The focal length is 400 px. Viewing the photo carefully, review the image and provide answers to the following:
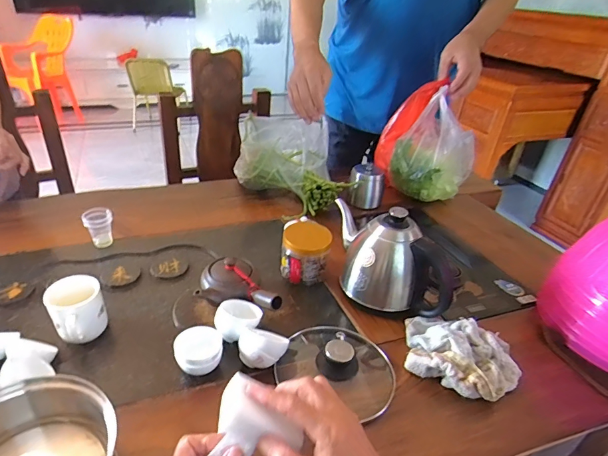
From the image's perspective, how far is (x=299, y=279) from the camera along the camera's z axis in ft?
2.24

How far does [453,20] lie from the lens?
1.01m

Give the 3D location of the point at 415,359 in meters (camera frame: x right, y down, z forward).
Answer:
(0.152, 0.182, 0.549)

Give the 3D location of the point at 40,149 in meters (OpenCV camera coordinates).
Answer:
(-0.934, -0.278, 1.364)

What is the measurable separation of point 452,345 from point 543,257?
36.9 centimetres

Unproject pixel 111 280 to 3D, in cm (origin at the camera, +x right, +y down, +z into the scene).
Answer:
(-33.2, 9.1, 65.6)

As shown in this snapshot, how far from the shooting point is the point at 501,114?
176.3 centimetres

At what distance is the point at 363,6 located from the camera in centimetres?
104.8

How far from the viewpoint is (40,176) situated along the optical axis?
139.5cm

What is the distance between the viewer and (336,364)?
516mm

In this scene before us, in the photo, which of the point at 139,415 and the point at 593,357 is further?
the point at 593,357

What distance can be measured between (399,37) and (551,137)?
1.77m

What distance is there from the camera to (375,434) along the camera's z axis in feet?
1.50

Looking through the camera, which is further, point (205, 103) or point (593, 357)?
point (205, 103)

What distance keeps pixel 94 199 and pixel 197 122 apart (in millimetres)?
595

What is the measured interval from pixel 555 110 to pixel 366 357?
6.580ft

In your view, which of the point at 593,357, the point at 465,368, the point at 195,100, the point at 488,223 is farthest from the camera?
the point at 195,100

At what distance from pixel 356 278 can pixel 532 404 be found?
28.5cm

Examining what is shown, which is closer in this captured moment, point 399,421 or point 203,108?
point 399,421

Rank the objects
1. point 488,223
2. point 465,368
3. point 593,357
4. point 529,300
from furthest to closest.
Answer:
point 488,223 > point 529,300 > point 593,357 > point 465,368

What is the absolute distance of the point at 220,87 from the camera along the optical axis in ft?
4.69

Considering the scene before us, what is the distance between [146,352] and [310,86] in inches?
24.50

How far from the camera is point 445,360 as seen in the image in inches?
20.76
